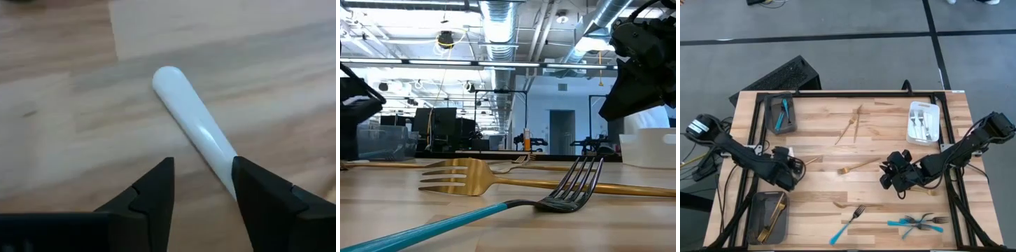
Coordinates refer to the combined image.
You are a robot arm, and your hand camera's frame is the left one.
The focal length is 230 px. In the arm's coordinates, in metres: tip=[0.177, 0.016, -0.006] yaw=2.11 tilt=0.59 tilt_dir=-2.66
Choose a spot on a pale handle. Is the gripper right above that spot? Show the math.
Pale handle: at (192, 122)
Going straight down, the gripper lands at: (202, 168)
Error right in the image ≈ -0.006 m
Error up in the image ≈ 0.022 m
Image right, in the arm's axes = (cos(yaw), sin(yaw)) = (cos(2.11), sin(2.11)) = (-0.513, 0.858)
Image up, in the arm's axes = (-sin(yaw), cos(yaw)) = (-0.858, -0.513)
Move = error right × image right + error up × image up = -0.006 × (-0.513, 0.858) + 0.022 × (-0.858, -0.513) = (-0.016, -0.016) m
New position = tip + move = (0.177, 0.016) + (-0.016, -0.016) = (0.161, 0.000) m
Length of the move = √((-0.016)² + (-0.016)²) = 0.023 m
Lined up (within 0.02 m)? 0.023 ≥ 0.02, so no
